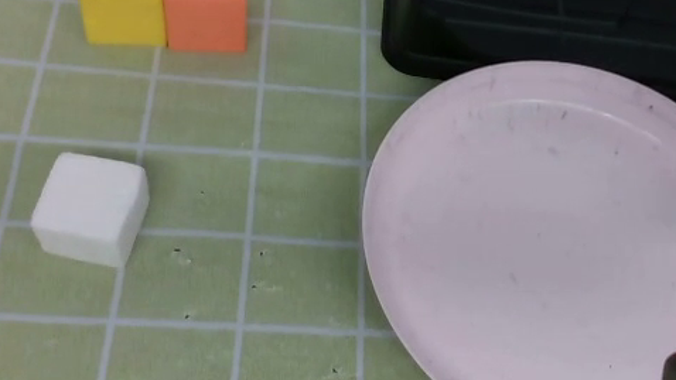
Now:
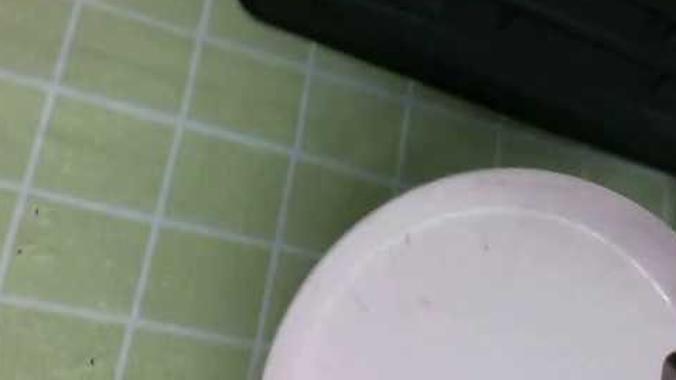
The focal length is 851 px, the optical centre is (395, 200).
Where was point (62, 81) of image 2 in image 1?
[261, 148]
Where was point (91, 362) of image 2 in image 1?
[333, 371]
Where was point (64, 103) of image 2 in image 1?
[265, 165]
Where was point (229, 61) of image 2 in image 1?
[392, 109]
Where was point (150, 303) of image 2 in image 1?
[372, 314]
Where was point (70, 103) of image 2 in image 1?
[270, 164]
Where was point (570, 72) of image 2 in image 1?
out of view
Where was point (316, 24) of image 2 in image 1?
[458, 62]
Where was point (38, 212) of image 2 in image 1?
[263, 253]
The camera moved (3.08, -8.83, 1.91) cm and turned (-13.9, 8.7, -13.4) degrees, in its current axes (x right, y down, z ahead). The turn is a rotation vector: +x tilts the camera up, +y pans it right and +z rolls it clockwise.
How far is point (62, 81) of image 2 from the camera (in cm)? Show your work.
Match in image 1: (261, 148)
Lens distortion: small
With the camera's turn undone = (261, 148) rotated by (13.9, -8.7, 13.4) degrees = (157, -120)
Shift in y = -120 - 81 = -201 px
Pixels from centre = -120 - 200 = -320 px
Depth = (focal length * move down - pixels from centre * move ahead) / shift = (851 * (-8.83) - (-320) * 1.91) / (-201) = (-7514.33 - (-611.2)) / (-201) = -6903.13 / (-201) = 34.3 cm
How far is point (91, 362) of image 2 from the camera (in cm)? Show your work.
Match in image 1: (333, 371)
Lens distortion: small
With the camera's turn undone = (333, 371) rotated by (13.9, -8.7, 13.4) degrees = (189, 131)
Shift in y = 131 - 362 = -231 px
Pixels from centre = 131 - 200 = -69 px
Depth = (focal length * move down - pixels from centre * move ahead) / shift = (851 * (-8.83) - (-69) * 1.91) / (-231) = (-7514.33 - (-131.79)) / (-231) = -7382.54 / (-231) = 32.0 cm
